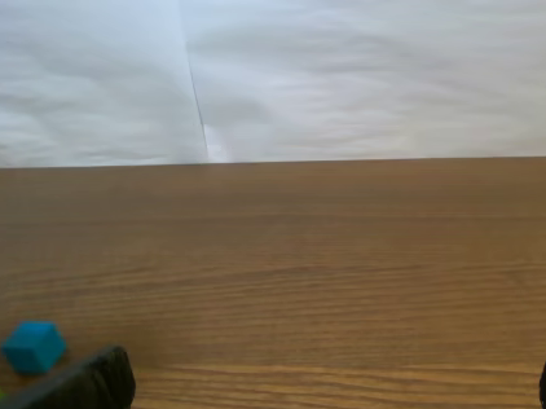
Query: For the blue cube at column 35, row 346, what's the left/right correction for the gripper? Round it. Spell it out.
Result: Left by twenty-two centimetres
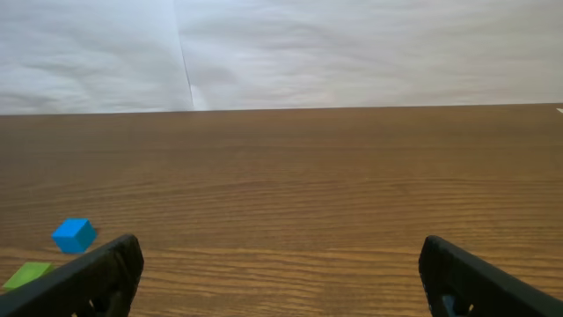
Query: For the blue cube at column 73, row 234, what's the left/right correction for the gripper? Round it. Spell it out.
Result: Left by twenty-three centimetres
